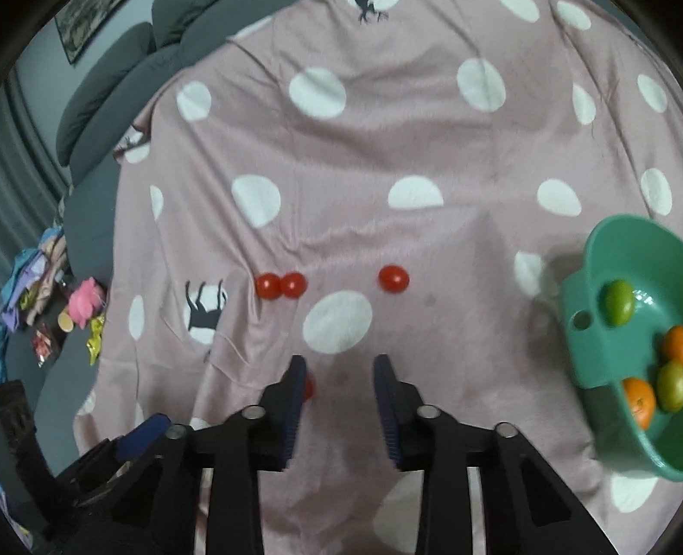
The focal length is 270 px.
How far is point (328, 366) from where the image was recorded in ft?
0.716

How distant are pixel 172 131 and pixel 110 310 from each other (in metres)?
0.329

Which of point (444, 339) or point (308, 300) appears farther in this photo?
point (308, 300)

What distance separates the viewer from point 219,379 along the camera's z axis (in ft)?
0.700

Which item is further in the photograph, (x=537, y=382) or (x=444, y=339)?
(x=444, y=339)

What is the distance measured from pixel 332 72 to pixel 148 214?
1.125ft

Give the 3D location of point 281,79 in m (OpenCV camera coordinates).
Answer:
(-0.072, -0.246, 0.255)

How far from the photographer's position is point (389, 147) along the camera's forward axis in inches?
11.50

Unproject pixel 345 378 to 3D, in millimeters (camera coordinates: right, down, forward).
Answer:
(3, 82, 206)

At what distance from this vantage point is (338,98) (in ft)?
0.860

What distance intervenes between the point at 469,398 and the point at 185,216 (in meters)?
0.375

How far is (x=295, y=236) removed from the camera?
11.95 inches

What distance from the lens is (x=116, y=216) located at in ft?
1.163

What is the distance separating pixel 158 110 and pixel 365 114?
34.1cm

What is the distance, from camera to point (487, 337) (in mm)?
176

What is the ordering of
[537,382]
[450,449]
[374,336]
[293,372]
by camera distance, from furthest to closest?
[374,336], [537,382], [293,372], [450,449]

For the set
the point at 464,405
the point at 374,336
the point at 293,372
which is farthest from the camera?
the point at 374,336

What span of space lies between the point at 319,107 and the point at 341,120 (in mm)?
32

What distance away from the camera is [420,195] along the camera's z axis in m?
0.308

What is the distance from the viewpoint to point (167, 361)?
26.6cm

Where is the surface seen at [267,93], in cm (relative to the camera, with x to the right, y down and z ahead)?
(-9.3, -23.6, 27.0)

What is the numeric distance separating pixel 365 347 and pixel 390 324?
0.100ft
